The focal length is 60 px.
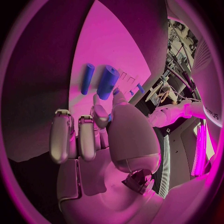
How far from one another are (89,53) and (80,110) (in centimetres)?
13.3

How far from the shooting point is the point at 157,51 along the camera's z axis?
6.58 inches

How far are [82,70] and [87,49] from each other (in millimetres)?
30

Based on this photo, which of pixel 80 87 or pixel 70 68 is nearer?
pixel 70 68

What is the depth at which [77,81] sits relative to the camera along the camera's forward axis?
10.4 cm

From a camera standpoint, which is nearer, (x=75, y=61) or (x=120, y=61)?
(x=75, y=61)

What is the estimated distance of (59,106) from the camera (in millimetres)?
115

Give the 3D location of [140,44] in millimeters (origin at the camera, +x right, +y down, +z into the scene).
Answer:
(77, -137, 115)

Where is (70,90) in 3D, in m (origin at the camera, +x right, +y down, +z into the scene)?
(-0.079, -0.034, 0.106)

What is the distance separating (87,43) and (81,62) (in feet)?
0.087

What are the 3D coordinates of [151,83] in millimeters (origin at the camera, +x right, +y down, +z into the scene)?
(371, -203, 477)

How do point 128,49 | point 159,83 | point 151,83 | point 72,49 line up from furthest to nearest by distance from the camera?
point 159,83
point 151,83
point 128,49
point 72,49

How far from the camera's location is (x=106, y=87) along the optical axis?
0.400ft

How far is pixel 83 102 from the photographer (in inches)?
6.14

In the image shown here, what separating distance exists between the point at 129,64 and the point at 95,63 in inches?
3.93

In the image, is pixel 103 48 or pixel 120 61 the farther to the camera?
pixel 120 61

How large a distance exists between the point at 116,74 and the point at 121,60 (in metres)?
0.040

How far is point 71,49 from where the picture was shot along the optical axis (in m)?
0.062

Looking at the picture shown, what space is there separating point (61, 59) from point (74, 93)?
6.5 cm

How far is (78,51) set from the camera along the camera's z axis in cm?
6.8

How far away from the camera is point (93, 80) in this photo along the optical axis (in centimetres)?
12.6

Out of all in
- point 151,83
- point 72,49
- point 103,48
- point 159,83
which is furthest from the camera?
point 159,83

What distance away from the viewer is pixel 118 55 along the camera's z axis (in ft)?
0.366
